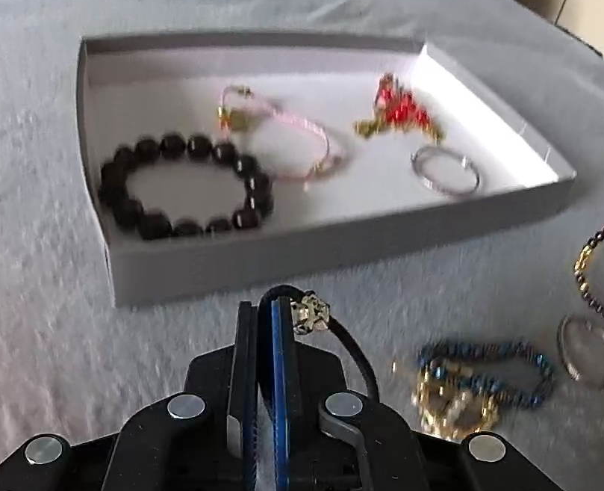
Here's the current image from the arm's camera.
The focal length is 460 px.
Of the pair the point at [240, 472] and the silver charm seen at [310, 315], the one farther out is the silver charm seen at [310, 315].
Of the pair the point at [327, 229] and the point at [331, 72], the one farther out is the point at [331, 72].
Of the pair the point at [511, 13] and the grey tray seen at [342, 252], the one farther out is the point at [511, 13].
Of the pair the point at [302, 139] and the point at [472, 199], the one farther out is the point at [302, 139].
distance from the silver charm seen at [310, 315] to the grey tray seen at [342, 252] is roughly seventy-four millimetres
The scene depth at the point at [3, 209] is one hundred ninety millimetres.
The estimated distance from the point at [3, 209] to the point at [302, 139] is one hundred eighty-one millimetres.
